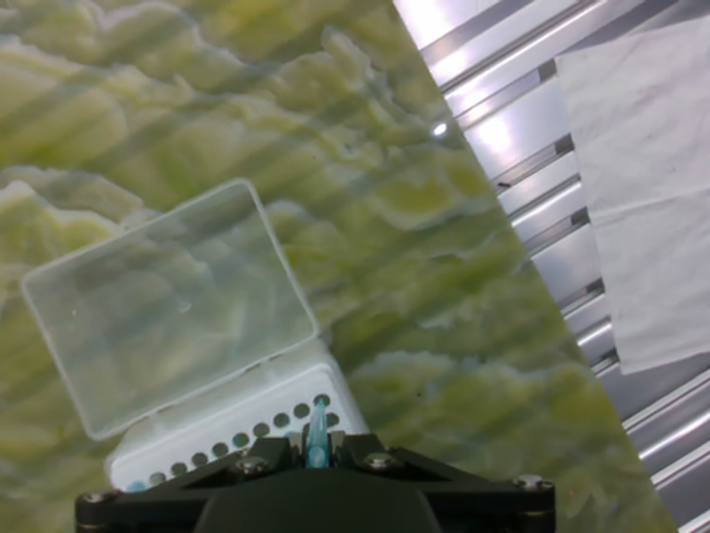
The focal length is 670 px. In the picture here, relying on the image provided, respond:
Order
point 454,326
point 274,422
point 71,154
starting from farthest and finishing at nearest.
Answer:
point 454,326 > point 71,154 > point 274,422

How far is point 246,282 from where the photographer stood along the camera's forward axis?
1.171ft

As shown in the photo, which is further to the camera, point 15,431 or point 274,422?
point 15,431

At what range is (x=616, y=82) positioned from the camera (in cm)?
36.7

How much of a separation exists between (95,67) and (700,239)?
340 millimetres

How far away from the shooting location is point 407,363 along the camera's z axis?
373 millimetres

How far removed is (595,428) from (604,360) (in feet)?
0.130

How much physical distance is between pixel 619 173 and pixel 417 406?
16.9 cm

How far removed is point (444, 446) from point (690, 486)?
0.151 metres

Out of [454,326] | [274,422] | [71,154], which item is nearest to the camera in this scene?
[274,422]

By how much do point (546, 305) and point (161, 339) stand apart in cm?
21.2

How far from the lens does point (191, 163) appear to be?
34.6 centimetres

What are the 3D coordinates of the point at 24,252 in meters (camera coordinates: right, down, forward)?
(-0.172, -0.007, 0.342)

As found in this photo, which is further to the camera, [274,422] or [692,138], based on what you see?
[692,138]

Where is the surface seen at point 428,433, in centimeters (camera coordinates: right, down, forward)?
(4.1, 9.4, 38.0)

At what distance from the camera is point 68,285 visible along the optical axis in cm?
34.7

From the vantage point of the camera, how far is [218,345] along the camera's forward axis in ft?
1.179

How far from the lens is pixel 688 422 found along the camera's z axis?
399 millimetres

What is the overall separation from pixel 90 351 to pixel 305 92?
0.585ft

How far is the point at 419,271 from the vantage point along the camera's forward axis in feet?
1.205

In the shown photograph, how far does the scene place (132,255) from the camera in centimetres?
34.8

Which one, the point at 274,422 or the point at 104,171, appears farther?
the point at 104,171

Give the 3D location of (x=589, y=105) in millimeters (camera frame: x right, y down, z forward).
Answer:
(126, -87, 367)
